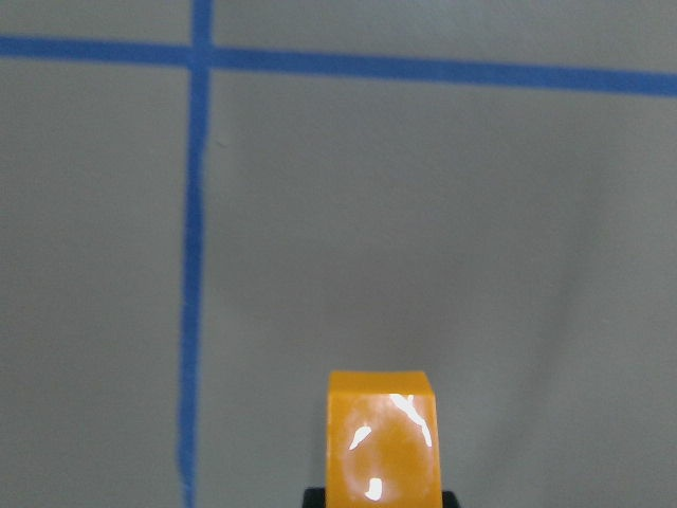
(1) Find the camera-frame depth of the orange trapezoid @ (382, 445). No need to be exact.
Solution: It's roughly 14 centimeters from the lens.
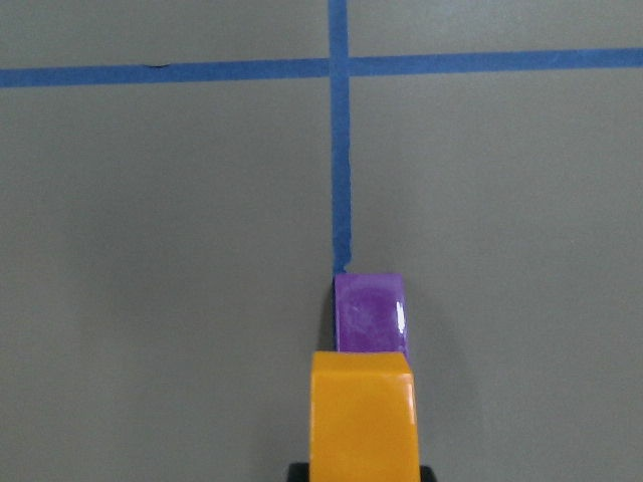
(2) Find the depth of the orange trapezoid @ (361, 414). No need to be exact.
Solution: It's roughly 14 centimeters from the lens.
